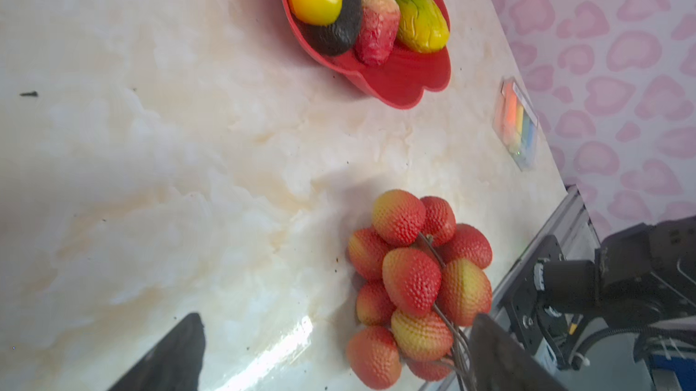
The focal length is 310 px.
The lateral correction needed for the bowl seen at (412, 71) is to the right.
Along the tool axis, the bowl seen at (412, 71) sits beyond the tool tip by 29.0 cm.
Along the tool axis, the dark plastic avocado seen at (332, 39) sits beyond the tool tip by 22.0 cm.
